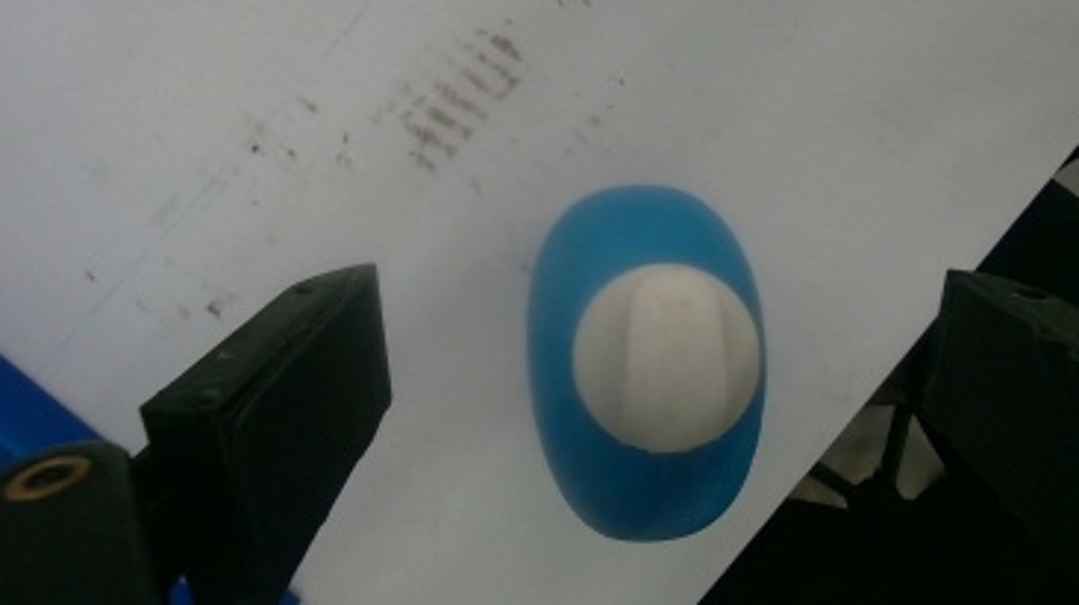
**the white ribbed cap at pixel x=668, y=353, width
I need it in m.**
Around 0.032 m

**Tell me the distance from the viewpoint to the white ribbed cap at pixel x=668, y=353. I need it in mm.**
Around 102 mm

